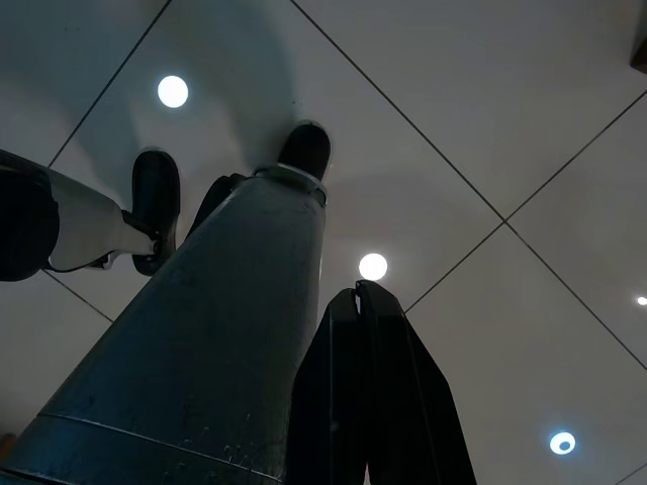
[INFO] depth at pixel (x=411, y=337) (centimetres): 8.2
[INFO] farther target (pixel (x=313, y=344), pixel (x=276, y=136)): pixel (x=276, y=136)
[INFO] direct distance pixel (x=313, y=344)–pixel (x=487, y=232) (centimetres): 60.0
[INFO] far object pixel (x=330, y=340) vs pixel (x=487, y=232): pixel (x=487, y=232)
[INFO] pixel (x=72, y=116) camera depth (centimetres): 58.3
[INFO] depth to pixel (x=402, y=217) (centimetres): 61.7
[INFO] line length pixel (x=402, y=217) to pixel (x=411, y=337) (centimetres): 54.7
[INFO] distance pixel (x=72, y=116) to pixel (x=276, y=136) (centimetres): 29.2
